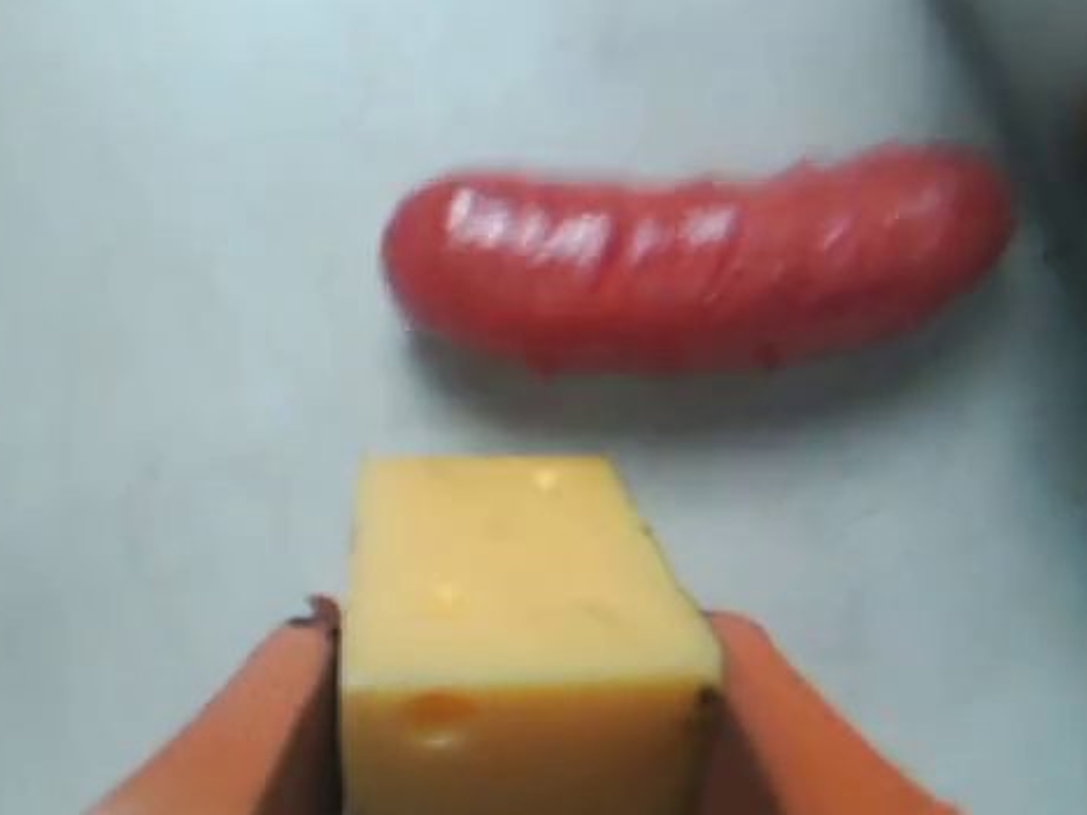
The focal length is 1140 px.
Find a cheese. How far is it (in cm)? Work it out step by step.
Location: (534, 669)
Endpoints: (340, 728), (708, 728)
Size in pixels = 708 - 340 = 368 px
Actual size ≈ 3.2 cm
Depth = focal length · actual size / size in pixels = 1140 · 3.2 / 368 = 9.9 cm
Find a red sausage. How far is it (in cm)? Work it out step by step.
Location: (708, 273)
Endpoints: (390, 283), (1004, 246)
Size in pixels = √((1004 - 390)² + (283 - 246)²) = 615 px
Actual size ≈ 9.2 cm
Depth = focal length · actual size / size in pixels = 1140 · 9.2 / 615 = 17.1 cm
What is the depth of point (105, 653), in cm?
18.1
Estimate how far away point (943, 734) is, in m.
0.189
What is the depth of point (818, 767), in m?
0.087
